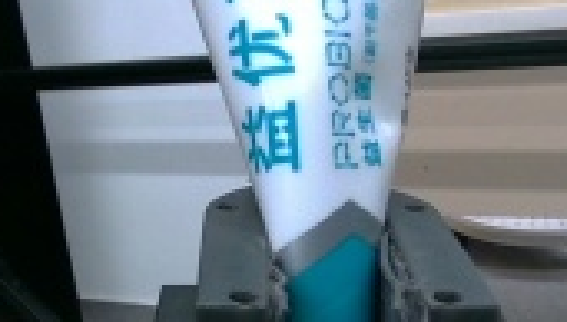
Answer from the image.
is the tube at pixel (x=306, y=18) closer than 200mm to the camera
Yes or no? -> Yes.
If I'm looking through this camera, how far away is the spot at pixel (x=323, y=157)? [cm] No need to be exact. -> Close to 8cm.
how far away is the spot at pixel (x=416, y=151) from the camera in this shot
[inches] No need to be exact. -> 56in from the camera.
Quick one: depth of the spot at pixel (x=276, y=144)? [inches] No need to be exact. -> About 3in from the camera.
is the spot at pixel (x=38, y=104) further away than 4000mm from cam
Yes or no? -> No.
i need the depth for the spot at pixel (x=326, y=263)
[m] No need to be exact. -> I'd say 0.08m.
